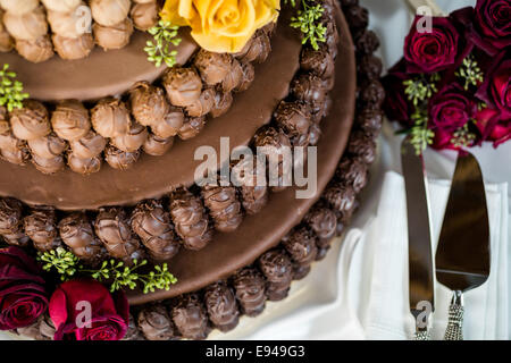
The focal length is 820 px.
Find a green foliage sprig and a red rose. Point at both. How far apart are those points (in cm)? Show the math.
Green foliage sprig: at (108, 271), depth ≈ 60.4 cm
Red rose: at (88, 312), depth ≈ 58.2 cm
Gap across the image ≈ 2.9 cm
Depth gap = 60.4 − 58.2 = 2.2 cm
Total distance = √(gap across the image² + depth gap²) = √(2.9² + 2.2²) = 3.6 cm
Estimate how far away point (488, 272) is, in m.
0.676
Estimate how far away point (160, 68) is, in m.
0.549
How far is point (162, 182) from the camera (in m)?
0.586
